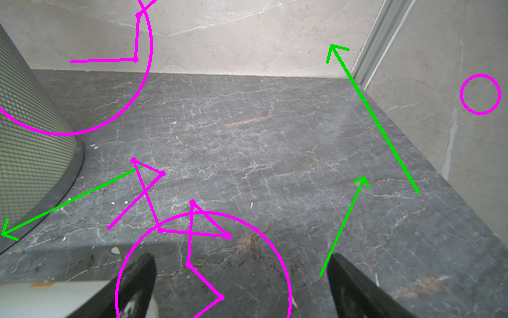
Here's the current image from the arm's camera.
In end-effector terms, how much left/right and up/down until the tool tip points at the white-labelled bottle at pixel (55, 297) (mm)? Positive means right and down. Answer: (-100, +15)
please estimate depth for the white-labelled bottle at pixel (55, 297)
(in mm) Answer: 94
